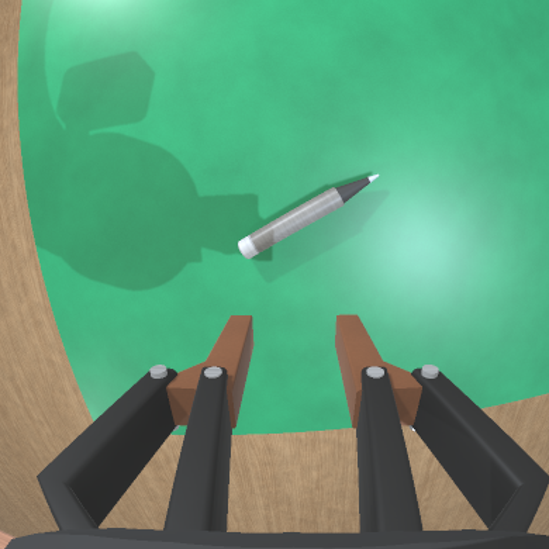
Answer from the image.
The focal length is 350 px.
the marker at (300, 217) lateral offset from jaws (cm; positive means right): 0.3
the marker at (300, 217) approach-axis distance ahead of gripper (cm): 6.6
Gripper-view vertical move to the marker at (300, 217): up
